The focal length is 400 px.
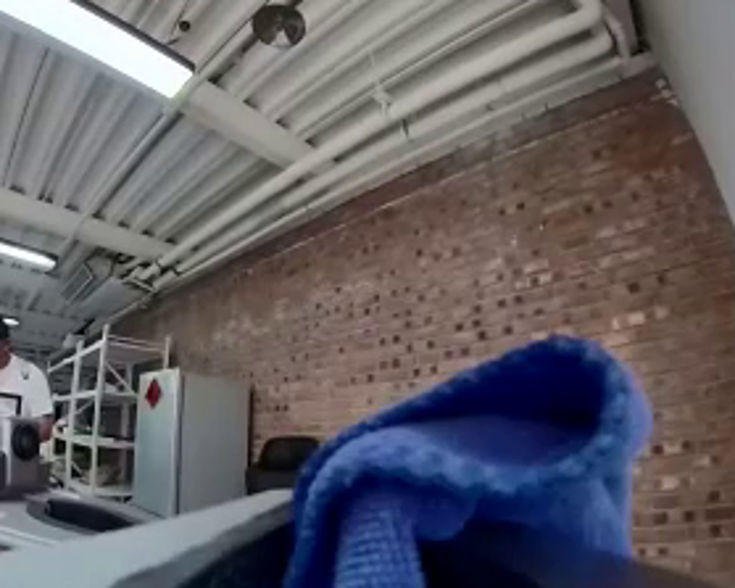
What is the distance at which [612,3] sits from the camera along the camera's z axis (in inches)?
50.86

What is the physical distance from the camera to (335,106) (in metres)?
2.03

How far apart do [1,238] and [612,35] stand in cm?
401.5

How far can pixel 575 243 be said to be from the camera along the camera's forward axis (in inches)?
58.96

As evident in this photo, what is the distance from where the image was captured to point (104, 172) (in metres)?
2.37

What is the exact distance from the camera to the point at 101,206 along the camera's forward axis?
108.07 inches

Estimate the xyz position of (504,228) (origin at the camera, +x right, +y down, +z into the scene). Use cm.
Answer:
(60.0, -28.8, 169.9)

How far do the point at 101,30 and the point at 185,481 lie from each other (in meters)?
2.11

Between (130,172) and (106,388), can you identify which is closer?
(130,172)

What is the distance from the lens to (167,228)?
3.10 m

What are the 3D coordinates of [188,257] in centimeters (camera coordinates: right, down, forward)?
(-139.5, -29.3, 293.4)

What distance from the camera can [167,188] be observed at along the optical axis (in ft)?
8.59

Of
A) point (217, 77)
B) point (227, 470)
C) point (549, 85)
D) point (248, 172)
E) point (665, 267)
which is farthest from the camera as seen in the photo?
point (248, 172)

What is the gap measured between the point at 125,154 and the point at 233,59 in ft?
3.41

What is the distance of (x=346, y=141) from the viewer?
179.7 centimetres

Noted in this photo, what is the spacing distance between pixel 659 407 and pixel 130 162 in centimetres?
298.1

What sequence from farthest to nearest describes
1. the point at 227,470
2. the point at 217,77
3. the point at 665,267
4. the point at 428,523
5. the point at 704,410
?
the point at 227,470
the point at 217,77
the point at 665,267
the point at 704,410
the point at 428,523

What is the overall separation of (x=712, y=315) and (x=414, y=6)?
1652 millimetres

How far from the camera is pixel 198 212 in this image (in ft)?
9.53

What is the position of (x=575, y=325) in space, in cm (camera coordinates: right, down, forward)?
(79.1, 11.7, 143.2)

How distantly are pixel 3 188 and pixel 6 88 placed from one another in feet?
3.67

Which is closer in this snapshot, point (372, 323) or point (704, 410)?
point (704, 410)

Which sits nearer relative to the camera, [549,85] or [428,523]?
[428,523]
